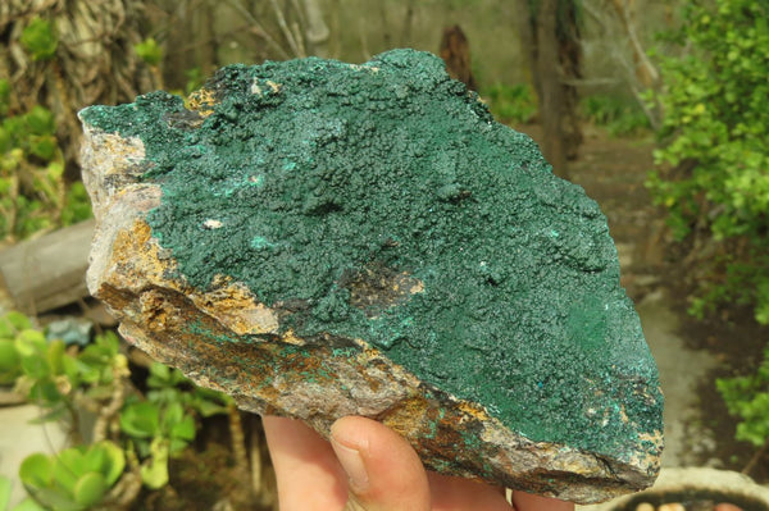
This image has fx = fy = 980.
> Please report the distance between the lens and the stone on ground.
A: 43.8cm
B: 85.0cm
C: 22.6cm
C: 22.6cm
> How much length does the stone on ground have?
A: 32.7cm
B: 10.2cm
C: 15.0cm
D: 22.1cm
C: 15.0cm
